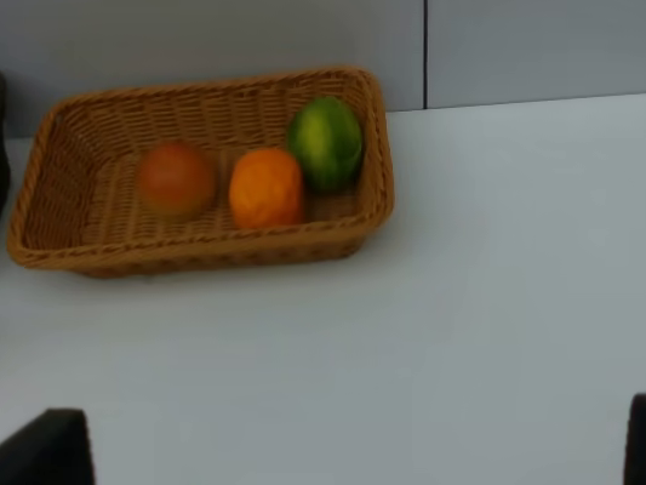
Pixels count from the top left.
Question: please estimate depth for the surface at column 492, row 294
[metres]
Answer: approx. 0.552 meters

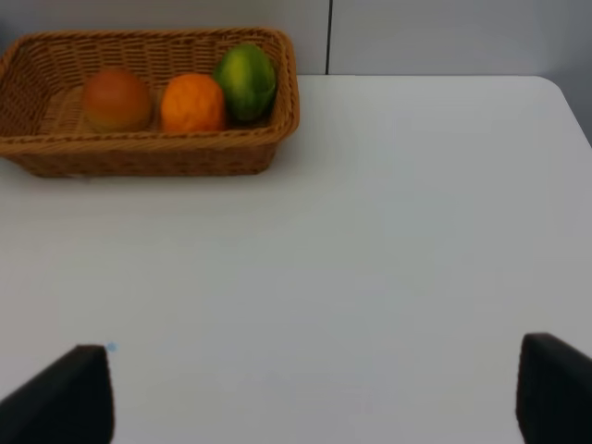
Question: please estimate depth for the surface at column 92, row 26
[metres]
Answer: approx. 0.614 meters

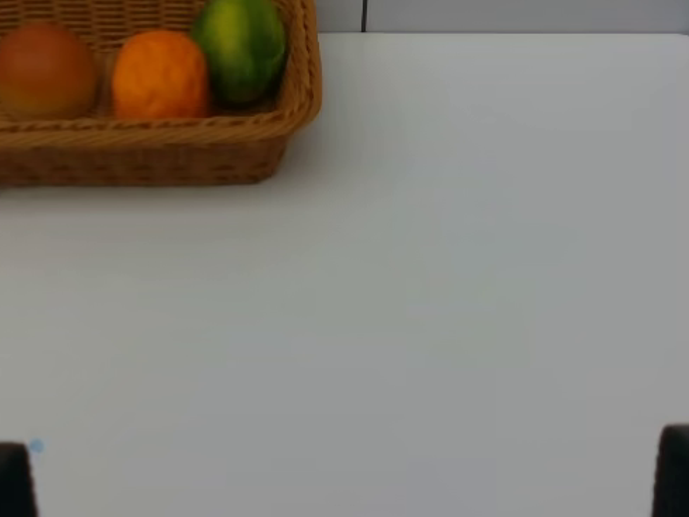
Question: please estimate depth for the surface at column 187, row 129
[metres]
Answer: approx. 0.475 meters

